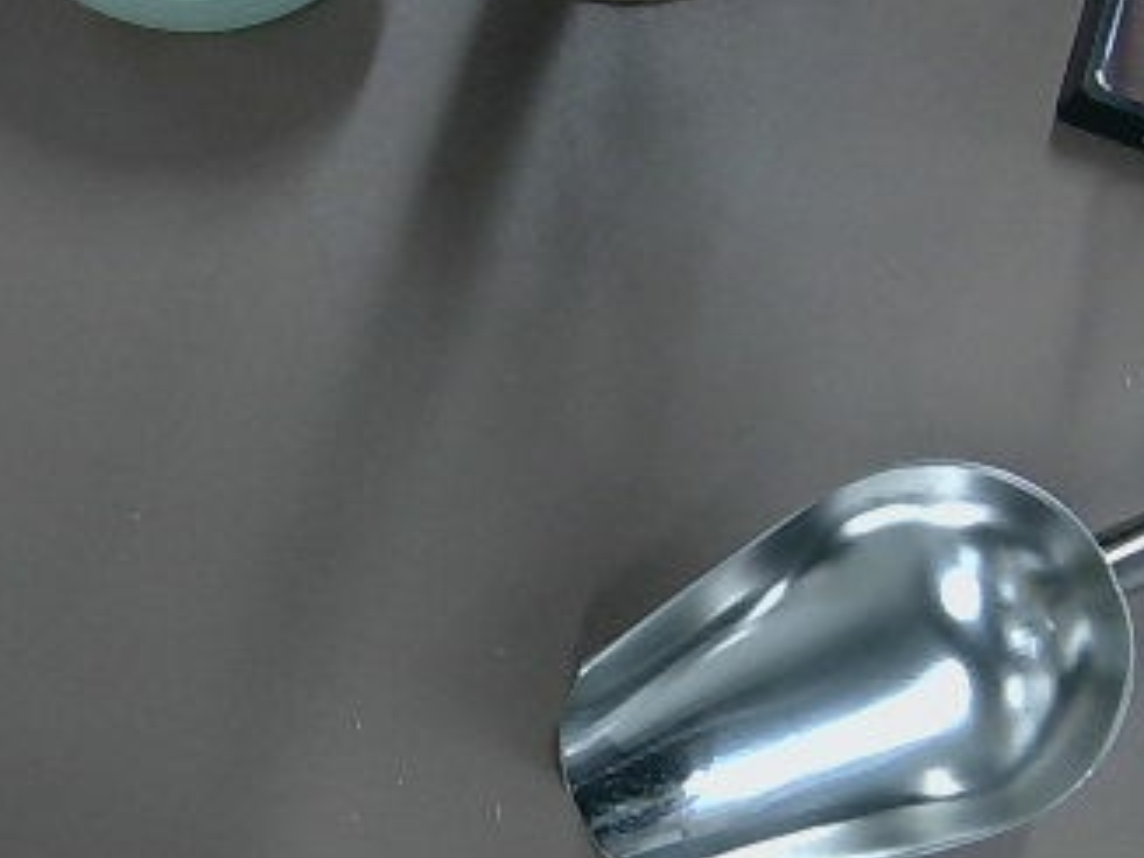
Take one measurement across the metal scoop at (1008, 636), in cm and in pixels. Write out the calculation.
True size ≈ 9.0 cm
Opposite edges: (951, 464), (1063, 799)
Size in pixels = √((1063 − 951)² + (799 − 464)²) = 353 px
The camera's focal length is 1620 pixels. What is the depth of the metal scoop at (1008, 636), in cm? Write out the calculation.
Distance = focal length × true size / size in pixels = 1620 × 9.0 / 353 = 41.3 cm
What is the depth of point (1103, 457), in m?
0.467
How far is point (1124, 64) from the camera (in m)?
0.482
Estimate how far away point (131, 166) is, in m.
0.456
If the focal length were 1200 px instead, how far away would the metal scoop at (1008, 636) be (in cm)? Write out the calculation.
Distance = focal length × true size / size in pixels = 1200 × 9.0 / 353 = 30.6 cm
